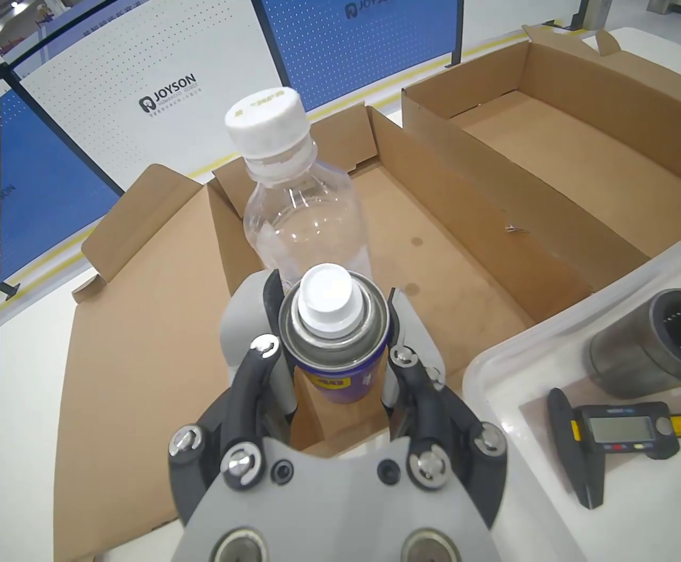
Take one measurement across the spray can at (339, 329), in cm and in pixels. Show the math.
Real span: about 4.4 cm
Opposite edges: (301, 368), (379, 290)
Span in the image = sqrt((379 - 301)^2 + (368 - 290)^2) = 110 px
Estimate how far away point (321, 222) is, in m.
0.113
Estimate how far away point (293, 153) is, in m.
0.094
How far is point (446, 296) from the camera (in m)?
0.232
